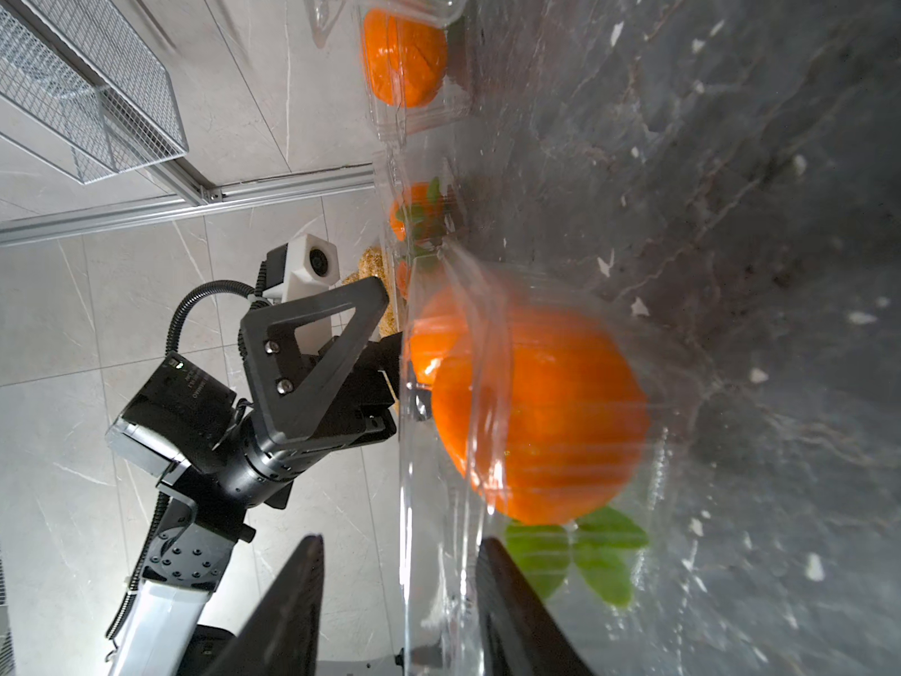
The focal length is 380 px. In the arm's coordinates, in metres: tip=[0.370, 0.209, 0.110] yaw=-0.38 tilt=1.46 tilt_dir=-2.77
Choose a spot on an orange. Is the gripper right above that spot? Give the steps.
Orange: pixel (402, 45)
Where the gripper would land: (779, 493)
Offset right in the picture ≈ -0.265 m
Offset up in the picture ≈ -0.061 m (measured parallel to the ground, though from here the point appears above the landing spot)
Picture right, in the arm's axes = (cos(yaw), sin(yaw)) = (cos(-0.38), sin(-0.38)) = (0.929, -0.371)
Picture up, in the arm's axes = (-sin(yaw), cos(yaw)) = (0.371, 0.929)
Move = offset right × picture right + offset up × picture up = -0.265 × (0.929, -0.371) + (-0.061) × (0.371, 0.929) = (-0.269, 0.042) m
Target = tip + move = (0.370, 0.209) + (-0.269, 0.042) = (0.101, 0.251) m
Distance to move = √((-0.269)² + 0.042²) = 0.272 m
Lined up (within 0.02 m)? 0.272 ≥ 0.02, so no
